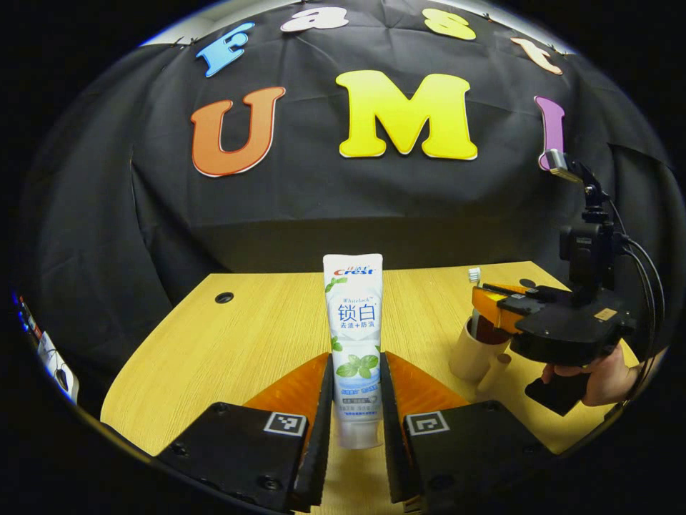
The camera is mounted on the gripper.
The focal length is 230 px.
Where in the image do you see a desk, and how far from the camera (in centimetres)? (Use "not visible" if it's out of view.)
(248, 336), 39.7 cm
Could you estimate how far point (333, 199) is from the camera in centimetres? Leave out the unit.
55.0
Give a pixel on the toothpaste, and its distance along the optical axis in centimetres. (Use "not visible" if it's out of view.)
(354, 336), 11.9 cm
